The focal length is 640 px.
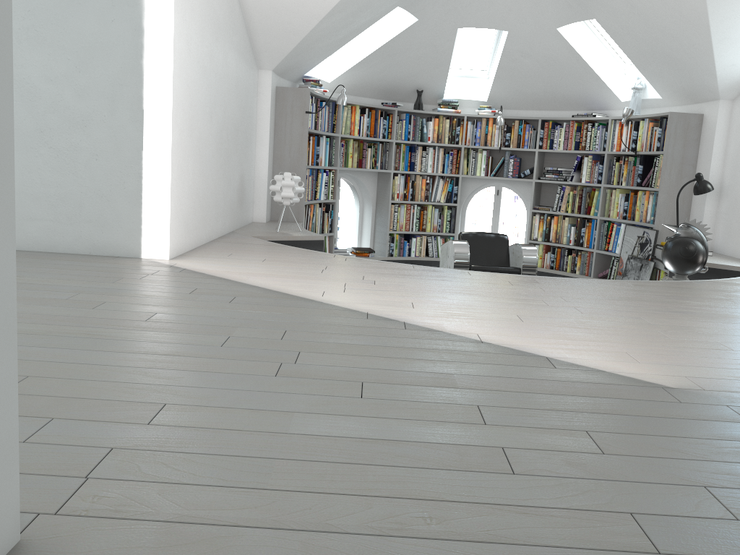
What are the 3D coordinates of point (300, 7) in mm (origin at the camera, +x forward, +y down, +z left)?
(5233, -2048, 564)

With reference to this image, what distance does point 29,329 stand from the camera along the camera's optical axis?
2.20 m

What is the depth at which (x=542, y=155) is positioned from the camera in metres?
8.21

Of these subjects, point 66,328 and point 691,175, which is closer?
point 66,328

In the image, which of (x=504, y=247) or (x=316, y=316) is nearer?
(x=316, y=316)

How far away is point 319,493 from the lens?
124cm

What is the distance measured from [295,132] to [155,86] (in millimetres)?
2916

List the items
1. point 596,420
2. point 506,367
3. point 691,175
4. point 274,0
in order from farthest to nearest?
point 691,175, point 274,0, point 506,367, point 596,420

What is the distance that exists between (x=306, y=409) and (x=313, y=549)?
606 mm

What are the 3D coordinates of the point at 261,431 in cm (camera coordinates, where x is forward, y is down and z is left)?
(150, 41, 25)

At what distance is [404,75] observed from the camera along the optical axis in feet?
25.8

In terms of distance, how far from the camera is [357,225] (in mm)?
18721

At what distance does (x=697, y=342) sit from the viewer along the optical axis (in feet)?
8.60

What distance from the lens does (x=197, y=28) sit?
409 centimetres

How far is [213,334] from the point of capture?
90.1 inches

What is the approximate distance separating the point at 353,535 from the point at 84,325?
157 cm

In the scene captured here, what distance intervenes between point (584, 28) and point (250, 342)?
6.29 m

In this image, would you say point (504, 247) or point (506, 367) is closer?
point (506, 367)

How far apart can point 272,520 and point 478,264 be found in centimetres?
554

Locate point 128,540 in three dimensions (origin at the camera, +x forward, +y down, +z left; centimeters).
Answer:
(105, 46, 40)

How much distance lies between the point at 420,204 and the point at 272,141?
110 inches

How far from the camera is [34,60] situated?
3.65 metres

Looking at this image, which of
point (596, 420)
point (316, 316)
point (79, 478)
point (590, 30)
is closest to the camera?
point (79, 478)
